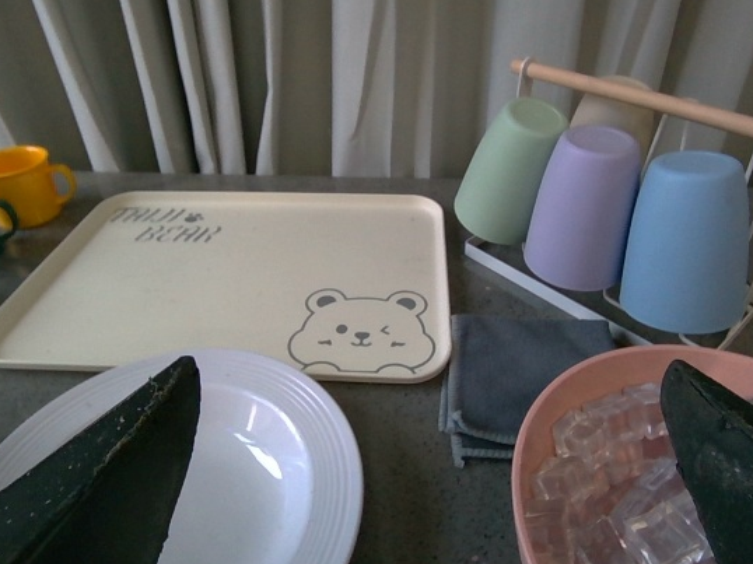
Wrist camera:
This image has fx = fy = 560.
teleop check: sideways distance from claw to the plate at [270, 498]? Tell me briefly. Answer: Close to 7.5cm to the left.
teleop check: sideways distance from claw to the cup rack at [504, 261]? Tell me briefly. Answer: Close to 10.2cm to the right.
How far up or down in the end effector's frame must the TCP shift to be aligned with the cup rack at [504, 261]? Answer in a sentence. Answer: In the gripper's own frame, the vertical correction needed to align with the cup rack at [504, 261] is 20.1cm down.
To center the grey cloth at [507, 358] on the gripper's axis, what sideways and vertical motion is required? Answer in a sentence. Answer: The gripper should go 8.1cm to the right and 20.4cm down.
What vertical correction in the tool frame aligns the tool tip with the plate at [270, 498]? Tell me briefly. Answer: Just 21.8cm down.
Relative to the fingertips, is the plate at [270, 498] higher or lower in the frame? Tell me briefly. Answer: In the frame, the plate at [270, 498] appears lower than the fingertips.
